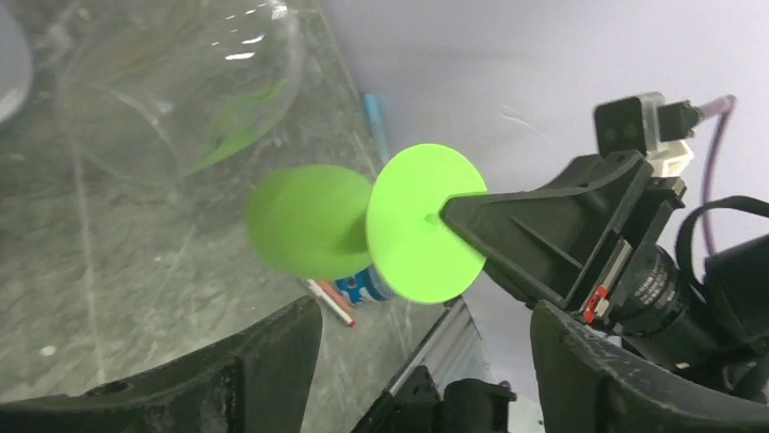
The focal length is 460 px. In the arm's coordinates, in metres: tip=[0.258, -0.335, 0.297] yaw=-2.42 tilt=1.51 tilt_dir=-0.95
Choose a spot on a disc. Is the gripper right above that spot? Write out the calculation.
Disc: pixel (427, 263)
Where the gripper would land: (36, 411)
Offset right in the picture: about 0.041 m
Offset up in the picture: about 0.045 m
Picture right, in the arm's axes = (cos(yaw), sin(yaw)) = (cos(-2.42), sin(-2.42)) = (-0.751, -0.661)
Picture up, in the arm's axes = (-sin(yaw), cos(yaw)) = (0.661, -0.751)
Move = offset right * picture right + offset up * picture up = 0.041 * (-0.751, -0.661) + 0.045 * (0.661, -0.751) = (-0.001, -0.061) m
Goal = tip + move = (0.258, -0.335) + (-0.001, -0.061) = (0.257, -0.396) m
Distance to move = sqrt((-0.001)^2 + (-0.061)^2) = 0.061 m
Lined up (within 0.02 m)? 0.061 >= 0.02, so no
